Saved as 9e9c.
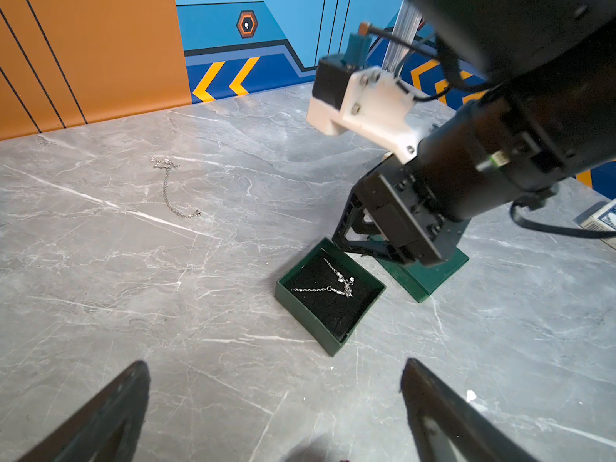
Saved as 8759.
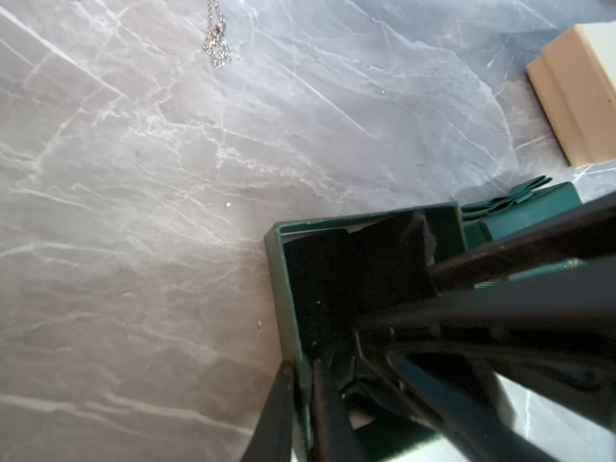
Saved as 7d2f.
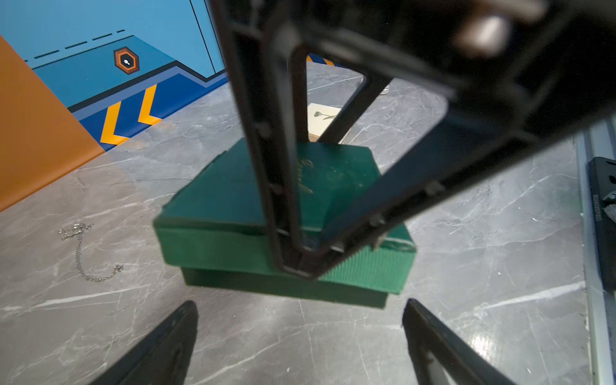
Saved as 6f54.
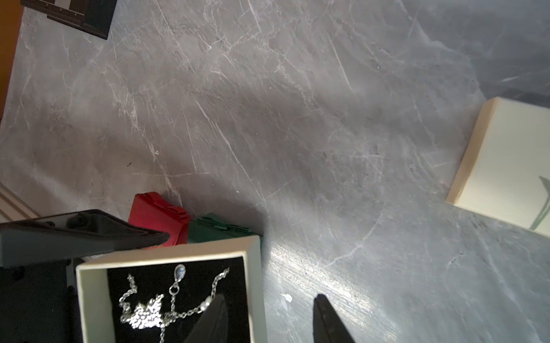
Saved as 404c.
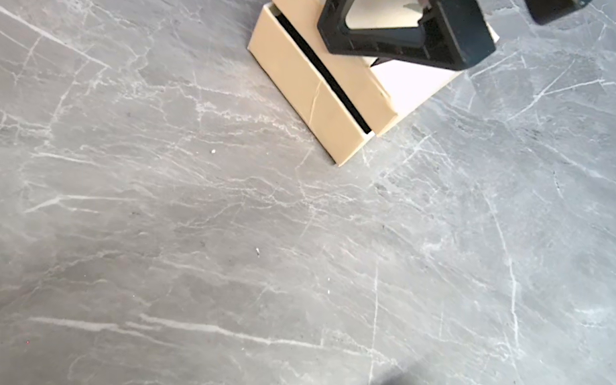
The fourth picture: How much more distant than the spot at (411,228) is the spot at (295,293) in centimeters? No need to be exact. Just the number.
4
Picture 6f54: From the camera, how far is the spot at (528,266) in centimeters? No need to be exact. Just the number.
21
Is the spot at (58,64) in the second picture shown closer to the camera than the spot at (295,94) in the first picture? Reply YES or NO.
YES
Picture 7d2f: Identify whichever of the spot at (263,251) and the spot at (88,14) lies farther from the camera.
spot at (88,14)
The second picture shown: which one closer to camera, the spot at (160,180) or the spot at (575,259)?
spot at (575,259)
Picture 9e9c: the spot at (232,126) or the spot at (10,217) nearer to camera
spot at (10,217)
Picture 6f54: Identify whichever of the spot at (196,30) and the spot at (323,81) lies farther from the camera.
spot at (196,30)
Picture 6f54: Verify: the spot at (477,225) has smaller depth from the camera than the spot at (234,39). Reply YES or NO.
YES
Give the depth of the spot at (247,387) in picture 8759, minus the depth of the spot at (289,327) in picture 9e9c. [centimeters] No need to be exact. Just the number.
-15
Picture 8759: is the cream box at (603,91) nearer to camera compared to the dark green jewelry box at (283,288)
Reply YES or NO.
NO
